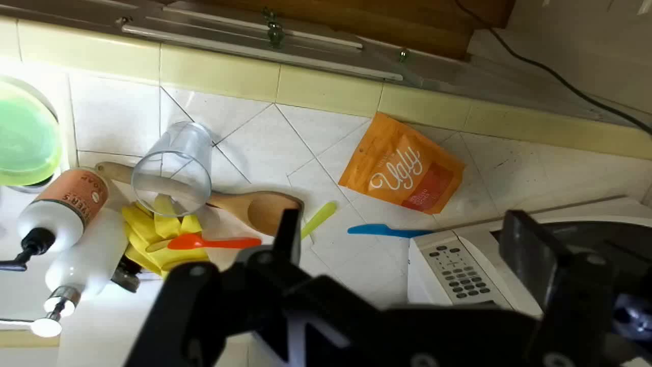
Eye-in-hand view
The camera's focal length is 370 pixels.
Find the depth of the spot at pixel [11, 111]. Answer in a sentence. Looking through the camera, the spot at pixel [11, 111] is about 47.9 cm away.
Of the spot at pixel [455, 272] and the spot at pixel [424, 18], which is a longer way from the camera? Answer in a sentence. In this photo, of the spot at pixel [455, 272] and the spot at pixel [424, 18], the more distant one is the spot at pixel [424, 18].
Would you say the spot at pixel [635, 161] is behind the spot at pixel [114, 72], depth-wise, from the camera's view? Yes.
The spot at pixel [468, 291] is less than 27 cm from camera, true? No.
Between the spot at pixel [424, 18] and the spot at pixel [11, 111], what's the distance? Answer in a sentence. distance from the spot at pixel [424, 18] to the spot at pixel [11, 111] is roughly 129.7 cm
